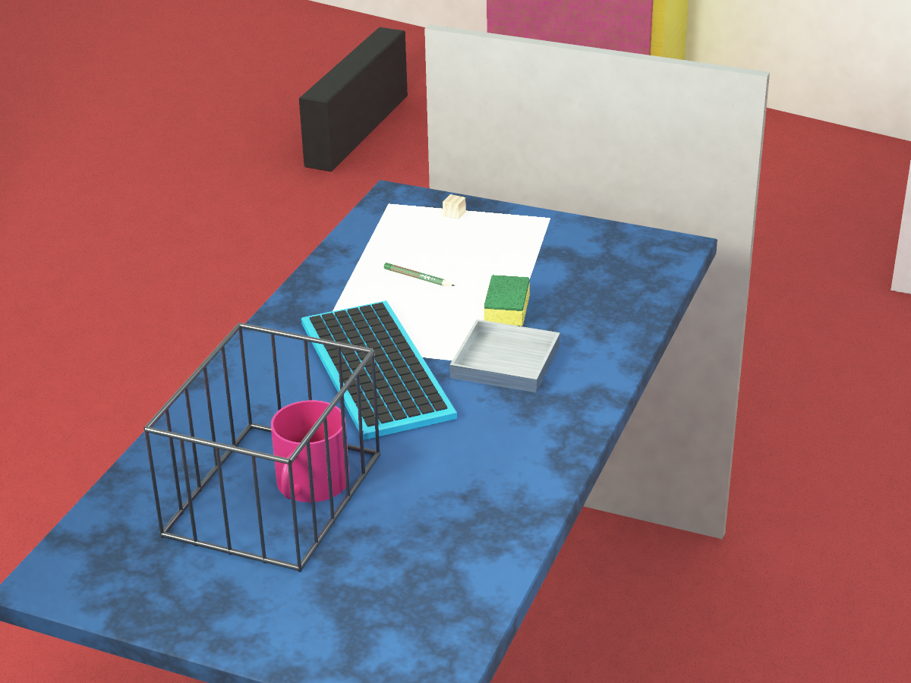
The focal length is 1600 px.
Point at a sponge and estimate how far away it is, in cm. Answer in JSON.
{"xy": [507, 300], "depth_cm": 231.3}
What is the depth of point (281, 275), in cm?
400.2
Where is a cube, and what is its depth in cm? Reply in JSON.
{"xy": [454, 206], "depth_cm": 257.2}
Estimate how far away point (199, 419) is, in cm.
213.8
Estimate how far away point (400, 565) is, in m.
1.89
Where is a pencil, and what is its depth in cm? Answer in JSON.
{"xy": [417, 275], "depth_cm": 242.4}
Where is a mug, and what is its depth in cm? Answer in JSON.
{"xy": [293, 432], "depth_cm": 202.9}
